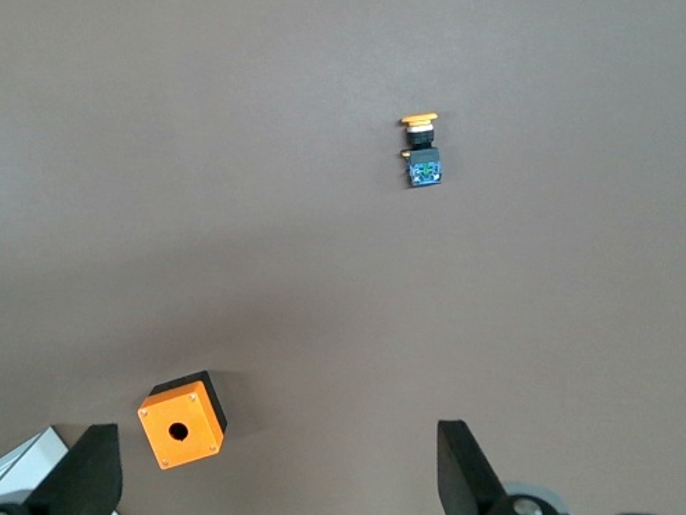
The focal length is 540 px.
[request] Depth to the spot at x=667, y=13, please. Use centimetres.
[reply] Around 59.5 centimetres.
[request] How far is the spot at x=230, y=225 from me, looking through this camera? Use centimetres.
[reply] Around 61.9 centimetres.
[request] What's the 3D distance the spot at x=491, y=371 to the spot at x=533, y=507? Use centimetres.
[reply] Around 58.7 centimetres.
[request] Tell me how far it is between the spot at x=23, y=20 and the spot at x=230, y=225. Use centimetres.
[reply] Around 32.2 centimetres.
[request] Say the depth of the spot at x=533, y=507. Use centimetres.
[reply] Around 10.6 centimetres.
